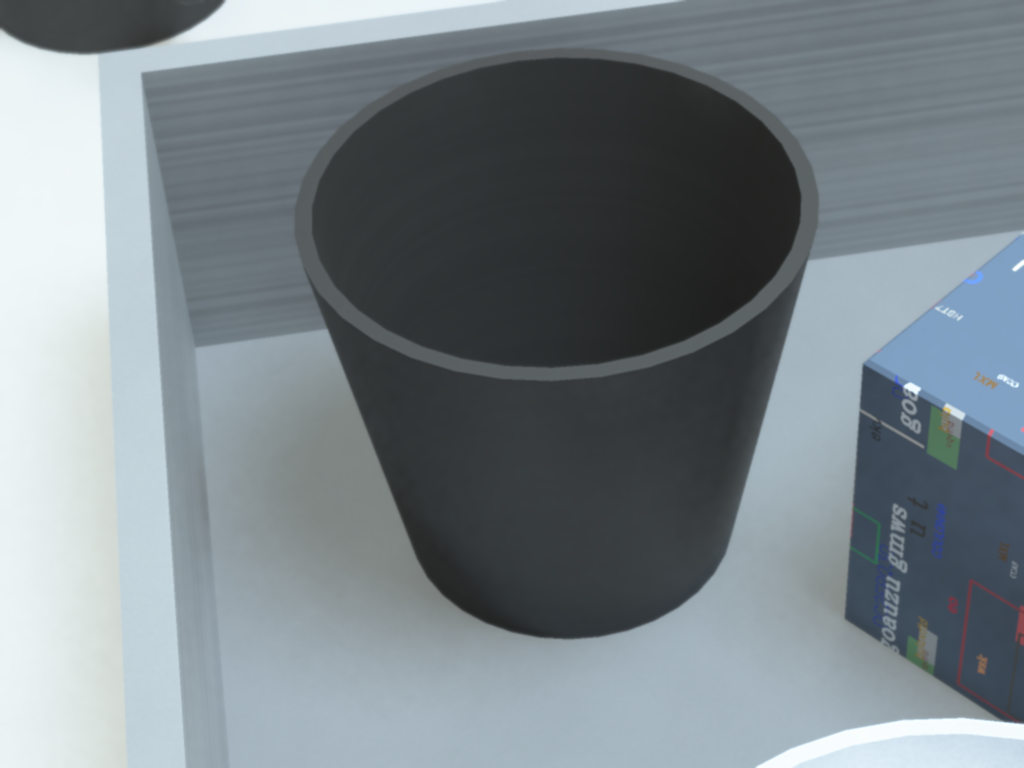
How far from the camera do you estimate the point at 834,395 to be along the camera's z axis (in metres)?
0.474

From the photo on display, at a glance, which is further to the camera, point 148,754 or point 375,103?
point 375,103

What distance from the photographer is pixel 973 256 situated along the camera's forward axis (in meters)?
0.503

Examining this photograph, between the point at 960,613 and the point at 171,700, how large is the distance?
145 mm

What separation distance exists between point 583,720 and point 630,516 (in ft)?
0.136

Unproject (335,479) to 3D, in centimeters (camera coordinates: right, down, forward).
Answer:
(-3.5, 1.9, 46.4)

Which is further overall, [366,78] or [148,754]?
[366,78]

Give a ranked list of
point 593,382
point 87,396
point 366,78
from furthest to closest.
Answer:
point 87,396 > point 366,78 > point 593,382

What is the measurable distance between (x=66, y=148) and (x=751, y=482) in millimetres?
197

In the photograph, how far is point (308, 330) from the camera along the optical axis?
496mm

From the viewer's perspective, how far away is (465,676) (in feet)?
1.395

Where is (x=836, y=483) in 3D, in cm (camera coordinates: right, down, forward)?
(6.4, 2.0, 45.6)

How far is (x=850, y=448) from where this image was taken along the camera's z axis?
463mm

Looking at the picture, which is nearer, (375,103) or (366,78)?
(375,103)

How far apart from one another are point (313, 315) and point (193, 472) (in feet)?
0.238

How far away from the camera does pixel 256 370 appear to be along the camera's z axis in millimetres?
489

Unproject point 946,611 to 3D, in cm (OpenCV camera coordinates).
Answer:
(7.6, 4.0, 40.5)

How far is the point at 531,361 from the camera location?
465 mm

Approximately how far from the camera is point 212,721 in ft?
1.270

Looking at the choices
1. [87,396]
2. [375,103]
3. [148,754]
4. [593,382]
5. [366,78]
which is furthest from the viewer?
[87,396]

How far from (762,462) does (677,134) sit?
7.2 cm

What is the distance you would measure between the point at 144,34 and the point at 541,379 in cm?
25.0

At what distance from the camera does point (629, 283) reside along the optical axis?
45.3 cm
